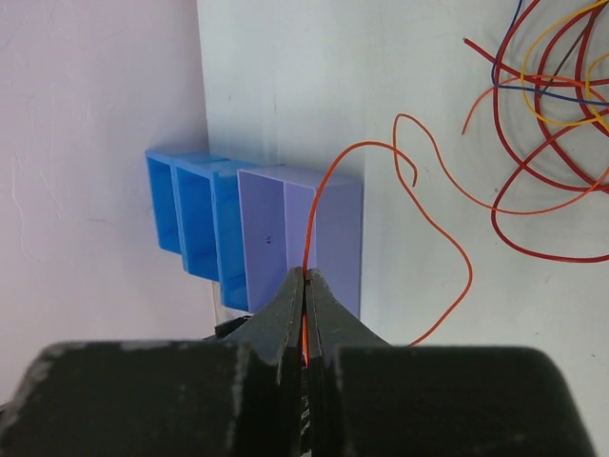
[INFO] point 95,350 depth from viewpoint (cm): 3.4
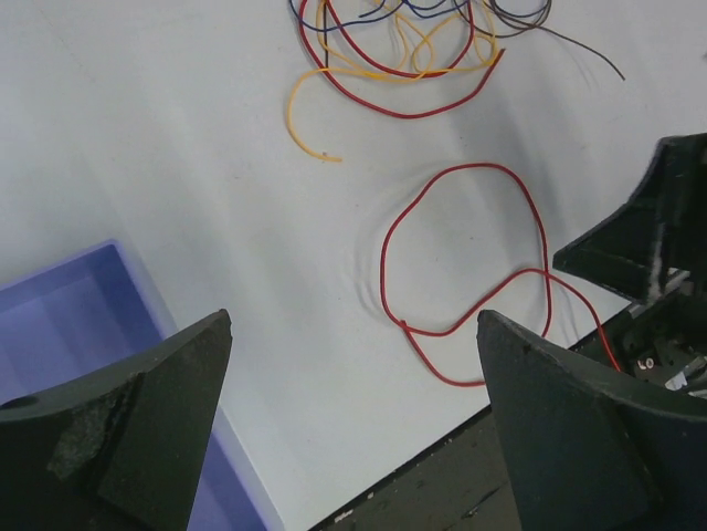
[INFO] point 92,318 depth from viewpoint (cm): 27.2
